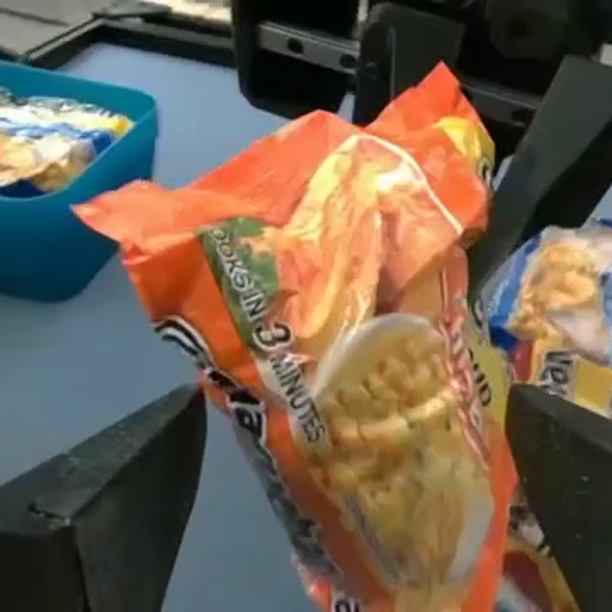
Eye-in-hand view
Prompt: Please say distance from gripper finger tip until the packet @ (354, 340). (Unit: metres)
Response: Right now, the packet @ (354, 340) is 0.03 m from the gripper tips.

